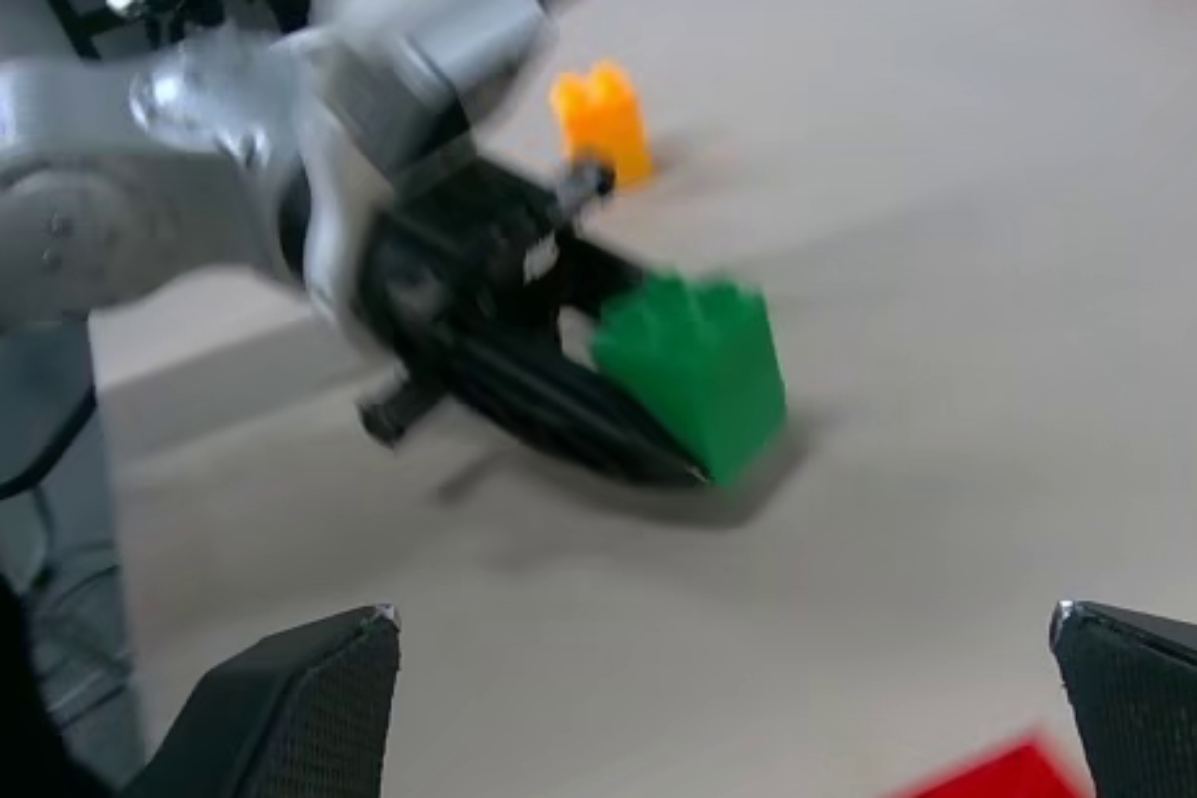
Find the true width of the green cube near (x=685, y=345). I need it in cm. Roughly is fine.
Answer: Probably around 5 cm.
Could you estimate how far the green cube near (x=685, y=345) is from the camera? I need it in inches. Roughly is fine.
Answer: It's about 9 in away.
